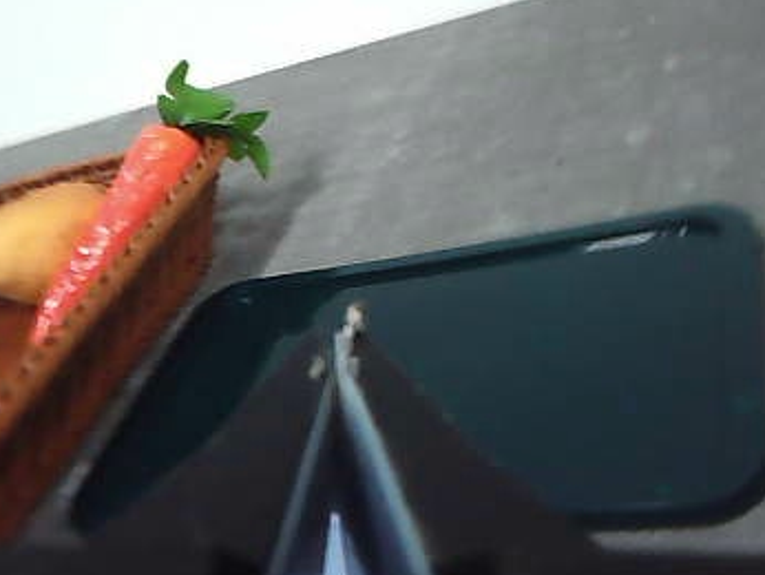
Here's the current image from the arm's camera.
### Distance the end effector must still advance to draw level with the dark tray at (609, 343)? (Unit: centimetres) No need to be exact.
Roughly 20 centimetres

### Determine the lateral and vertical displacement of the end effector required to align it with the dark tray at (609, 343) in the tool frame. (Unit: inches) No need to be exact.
4 inches to the right, 5 inches down

